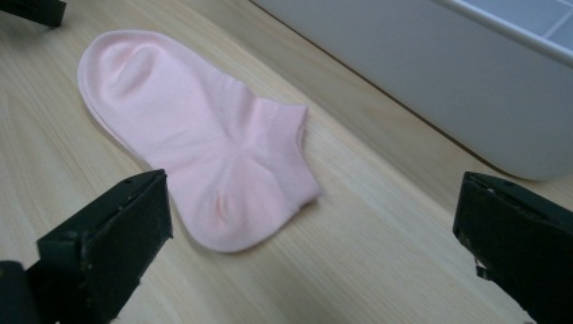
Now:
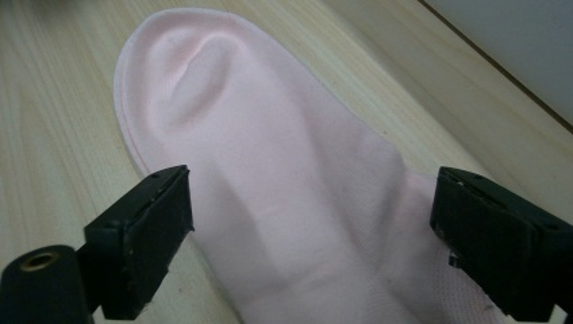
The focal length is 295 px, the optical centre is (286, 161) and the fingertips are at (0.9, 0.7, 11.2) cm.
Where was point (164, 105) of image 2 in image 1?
[112, 86]
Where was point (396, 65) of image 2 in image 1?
[259, 52]
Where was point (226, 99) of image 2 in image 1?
[152, 79]
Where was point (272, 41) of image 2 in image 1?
[179, 44]
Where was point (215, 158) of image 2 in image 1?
[148, 110]
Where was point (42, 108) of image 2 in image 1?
[25, 102]
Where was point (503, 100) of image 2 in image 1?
[320, 63]
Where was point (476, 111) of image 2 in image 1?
[305, 70]
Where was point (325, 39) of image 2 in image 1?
[215, 43]
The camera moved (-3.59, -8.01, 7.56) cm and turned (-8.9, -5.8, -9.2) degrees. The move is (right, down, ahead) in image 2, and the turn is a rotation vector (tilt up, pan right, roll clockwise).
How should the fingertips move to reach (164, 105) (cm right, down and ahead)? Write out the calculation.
Match in image 1: (112, 86)
Lens distortion: small
With the camera's turn undone = (112, 86) rotated by (8.9, 5.8, 9.2) degrees = (159, 15)
Shift in y = 15 - 105 = -90 px
Pixels from centre = 15 - 161 = -146 px
Depth = (focal length · move down - pixels from centre · move ahead) / shift = (295 · (-8.01) - (-146) · 7.56) / (-90) = (-2362.95 - (-1103.76)) / (-90) = -1259.19 / (-90) = 14.0 cm
Right of the camera = (x - centre x) · depth / focal length = (164 - 286) · 14.0 / 295 = -5.8 cm
Down from the camera = (y - centre y) · depth / focal length = (105 - 161) · 14.0 / 295 = -2.7 cm
Offset = (right, down, depth) - fingertips = (-5.8, -2.7, 14.0) - (0.9, 0.7, 11.2) = (-6.7, -3.4, 2.8) cm
Between the fingers? no
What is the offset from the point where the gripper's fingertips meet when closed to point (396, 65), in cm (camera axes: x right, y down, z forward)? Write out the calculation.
Match in image 1: (259, 52)
Lens distortion: small
With the camera's turn undone = (259, 52) rotated by (8.9, 5.8, 9.2) degrees = (311, -4)
Shift in x = 311 - 396 = -85 px
Pixels from centre = 311 - 286 = 25 px
Depth = (focal length · move right - pixels from centre · move ahead) / shift = (295 · (-3.59) - 25 · 7.56) / (-85) = (-1059.05 - 189) / (-85) = -1248.05 / (-85) = 14.7 cm
Right of the camera = (x - centre x) · depth / focal length = (396 - 286) · 14.7 / 295 = 5.5 cm
Down from the camera = (y - centre y) · depth / focal length = (65 - 161) · 14.7 / 295 = -4.8 cm
Offset = (right, down, depth) - fingertips = (5.5, -4.8, 14.7) - (0.9, 0.7, 11.2) = (4.6, -5.5, 3.5) cm
Between the fingers? no
